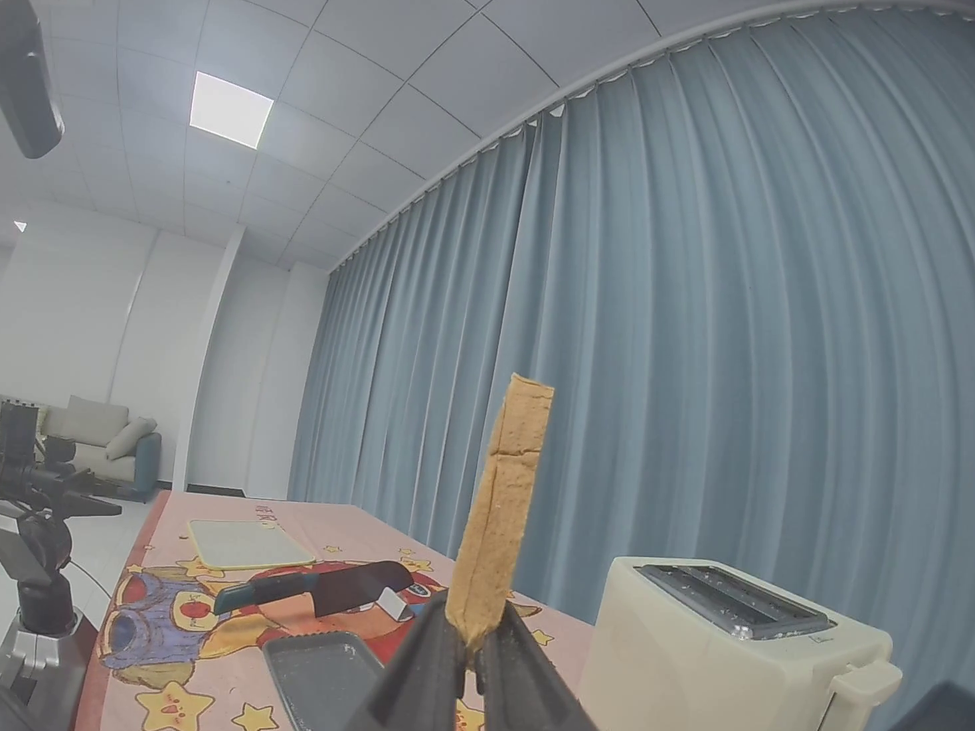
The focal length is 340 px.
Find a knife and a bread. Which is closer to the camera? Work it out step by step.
Knife: at (311, 583), depth ≈ 36.0 cm
Bread: at (507, 494), depth ≈ 8.5 cm
Comparison: 8.5 < 36.0
Closer to the camera: bread
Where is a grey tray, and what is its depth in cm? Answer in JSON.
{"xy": [321, 686], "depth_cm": 24.8}
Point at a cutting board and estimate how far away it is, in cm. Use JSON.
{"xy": [249, 542], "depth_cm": 55.1}
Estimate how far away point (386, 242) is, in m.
2.712
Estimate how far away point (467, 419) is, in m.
1.484
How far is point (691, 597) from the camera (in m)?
0.206
